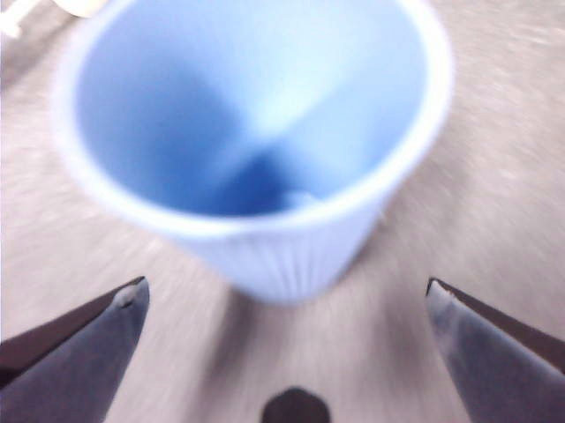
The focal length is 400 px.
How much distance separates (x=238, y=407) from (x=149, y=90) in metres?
0.120

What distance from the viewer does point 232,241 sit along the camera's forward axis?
7.6cm

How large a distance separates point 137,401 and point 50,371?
3.93 inches

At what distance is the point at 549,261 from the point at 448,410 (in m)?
0.077

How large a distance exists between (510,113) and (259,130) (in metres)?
0.138

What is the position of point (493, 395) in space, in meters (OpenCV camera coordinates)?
(0.042, 0.038, 0.082)

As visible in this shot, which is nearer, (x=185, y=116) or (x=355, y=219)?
(x=355, y=219)

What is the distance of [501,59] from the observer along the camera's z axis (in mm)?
221

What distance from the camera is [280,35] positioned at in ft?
0.386

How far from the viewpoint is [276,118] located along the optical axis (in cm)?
14.6

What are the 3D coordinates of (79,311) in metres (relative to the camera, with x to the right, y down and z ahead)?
(-0.046, 0.022, 0.088)

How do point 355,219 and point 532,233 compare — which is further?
point 532,233

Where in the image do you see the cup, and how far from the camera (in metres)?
[264,159], 0.162 metres

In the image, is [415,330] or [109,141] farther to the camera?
[415,330]

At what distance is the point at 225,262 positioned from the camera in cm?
9.5

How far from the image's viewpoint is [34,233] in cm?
19.4

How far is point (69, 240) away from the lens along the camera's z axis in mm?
191

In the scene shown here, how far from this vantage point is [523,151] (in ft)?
0.638
